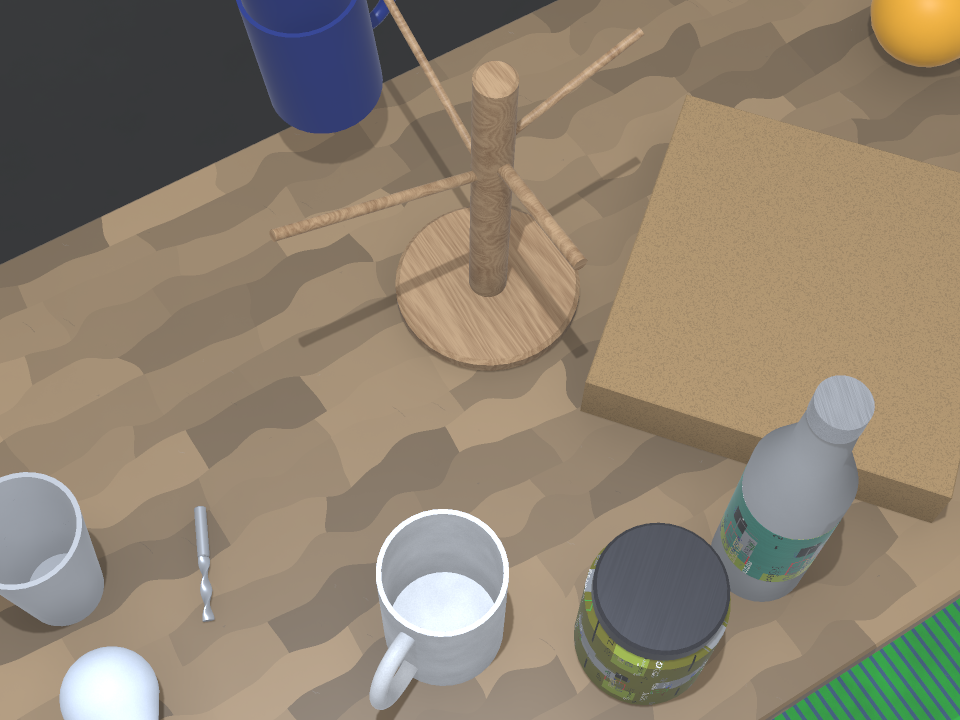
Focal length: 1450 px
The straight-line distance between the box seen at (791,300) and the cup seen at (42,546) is 0.503 m.
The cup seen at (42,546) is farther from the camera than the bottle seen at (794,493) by 0.125 m.
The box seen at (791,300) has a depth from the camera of 0.954 m.
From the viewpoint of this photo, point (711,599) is 0.797 m away.
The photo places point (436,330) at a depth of 0.976 m.
